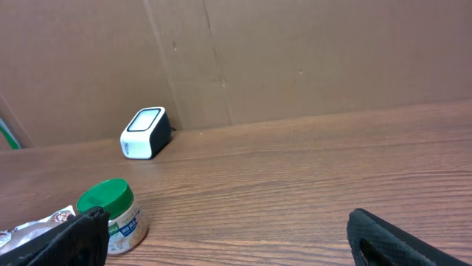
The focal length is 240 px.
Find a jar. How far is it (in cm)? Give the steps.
Position in the image: (110, 195)
Edges: (95, 185), (135, 245)
Apparent span = sqrt((135 - 95)**2 + (245 - 185)**2) = 72 px
Physical span ~ 10.0 cm
Depth = focal length * physical span / apparent span = 240 * 10.0 / 72 = 33.3 cm
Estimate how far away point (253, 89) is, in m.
0.610
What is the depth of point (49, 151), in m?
0.770
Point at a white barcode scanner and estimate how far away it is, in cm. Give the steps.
Position in the image: (144, 137)
Edges: (122, 133), (170, 133)
Apparent span = 170 - 122 = 48 px
Physical span ~ 11.6 cm
Depth = focal length * physical span / apparent span = 240 * 11.6 / 48 = 58.0 cm
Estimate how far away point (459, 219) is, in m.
0.275
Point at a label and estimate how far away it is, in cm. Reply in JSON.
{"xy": [127, 226], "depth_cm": 31.8}
